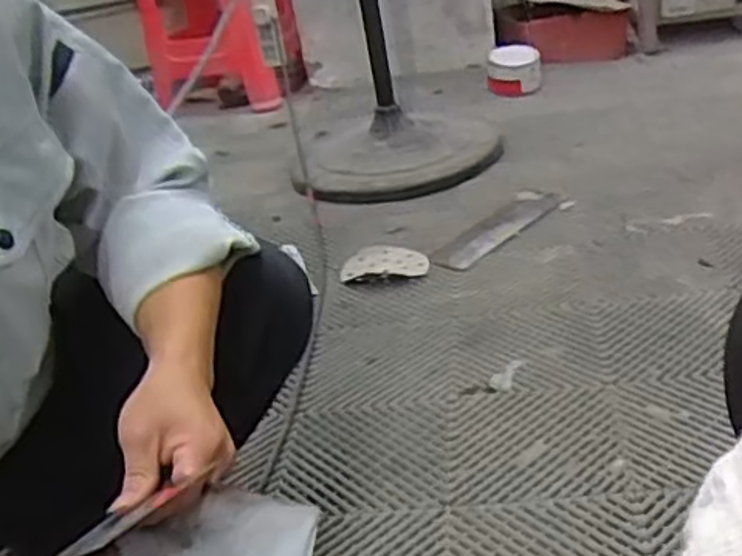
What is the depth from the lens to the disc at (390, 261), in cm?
140.3
